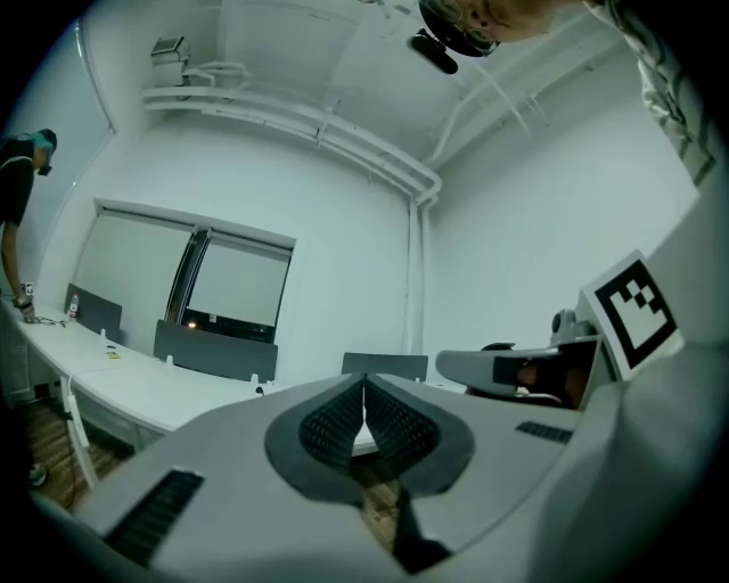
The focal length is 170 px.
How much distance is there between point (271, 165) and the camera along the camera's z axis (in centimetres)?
120.5

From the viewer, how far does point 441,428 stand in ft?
0.176

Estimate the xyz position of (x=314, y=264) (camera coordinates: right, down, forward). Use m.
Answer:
(-0.369, -0.201, 1.247)

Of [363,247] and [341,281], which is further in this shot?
[363,247]

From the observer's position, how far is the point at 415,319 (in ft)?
5.037

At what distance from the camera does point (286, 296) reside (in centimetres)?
109.3

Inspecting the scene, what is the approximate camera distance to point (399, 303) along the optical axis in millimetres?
1557

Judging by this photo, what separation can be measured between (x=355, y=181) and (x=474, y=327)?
5.853ft

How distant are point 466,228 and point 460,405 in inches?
75.18

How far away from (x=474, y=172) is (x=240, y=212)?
92.91 inches

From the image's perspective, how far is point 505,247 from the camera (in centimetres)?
117.8

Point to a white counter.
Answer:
(138, 380)

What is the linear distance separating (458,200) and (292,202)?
1742 millimetres

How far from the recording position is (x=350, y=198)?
1.528 m

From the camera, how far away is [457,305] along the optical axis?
1450 millimetres

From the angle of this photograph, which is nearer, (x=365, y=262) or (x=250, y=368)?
(x=250, y=368)

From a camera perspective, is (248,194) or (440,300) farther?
(440,300)

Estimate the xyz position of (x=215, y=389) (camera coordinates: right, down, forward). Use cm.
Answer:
(-71.3, 47.4, 60.6)
